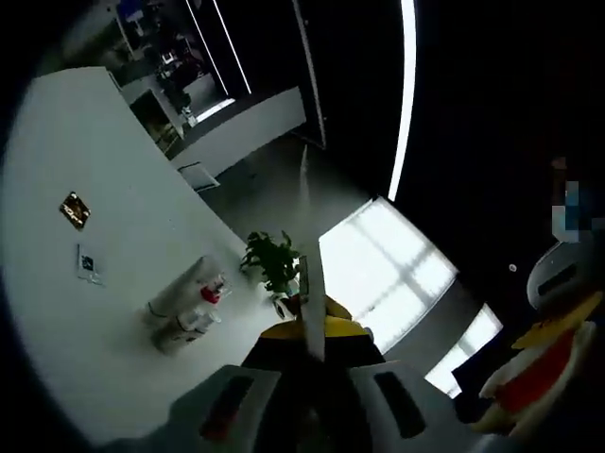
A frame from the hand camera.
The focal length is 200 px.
**Question:** Work out how far the smaller white bottle @ (189, 330) is from the camera's viewpoint.
**Answer:** 233mm

**Question:** Is the white tube @ (180, 288) or point (414, 240) the nearer one?
**Answer:** The white tube @ (180, 288)

**Question:** Give me the depth of point (222, 241).
**Answer:** 1114mm

**Question:** What's the depth of point (187, 340) in this frame?
**Answer:** 252mm

**Question:** Q: distance between the white tube @ (180, 288) and point (222, 241)?
**Answer:** 923mm

**Question:** Camera distance of point (314, 91)?
**Answer:** 2552mm

